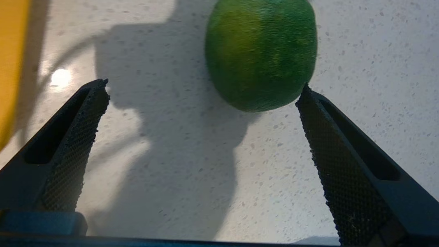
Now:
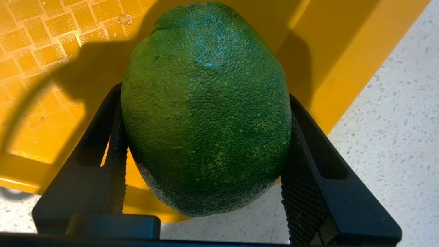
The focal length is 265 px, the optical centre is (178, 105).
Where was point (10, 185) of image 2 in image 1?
out of view
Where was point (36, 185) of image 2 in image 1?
out of view
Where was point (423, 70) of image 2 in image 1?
[156, 14]
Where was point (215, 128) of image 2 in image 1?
moved
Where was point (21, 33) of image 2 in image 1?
out of view
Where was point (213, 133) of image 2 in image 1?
moved
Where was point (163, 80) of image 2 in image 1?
moved
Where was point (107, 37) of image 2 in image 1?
out of view
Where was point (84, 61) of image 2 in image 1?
out of view
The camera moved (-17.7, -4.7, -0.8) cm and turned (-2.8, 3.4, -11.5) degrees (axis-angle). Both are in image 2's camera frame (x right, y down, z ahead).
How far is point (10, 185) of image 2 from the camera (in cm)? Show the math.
Match in image 1: out of view, so can't triangulate
Depth ≈ 13.1 cm
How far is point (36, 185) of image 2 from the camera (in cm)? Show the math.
Match in image 1: out of view, so can't triangulate
Depth ≈ 13.5 cm
